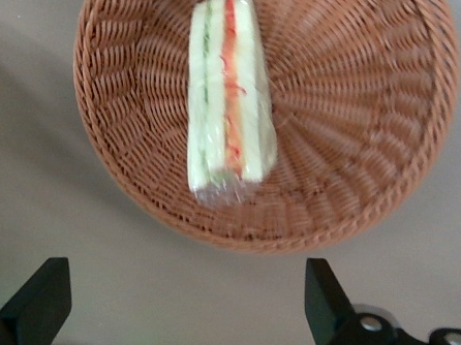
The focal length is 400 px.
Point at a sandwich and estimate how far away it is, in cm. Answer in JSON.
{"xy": [228, 94], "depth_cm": 27.3}
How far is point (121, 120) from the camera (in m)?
0.364
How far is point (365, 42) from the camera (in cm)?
31.8
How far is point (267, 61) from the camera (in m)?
0.334
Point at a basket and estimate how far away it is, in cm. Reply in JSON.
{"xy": [382, 90], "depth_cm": 33.0}
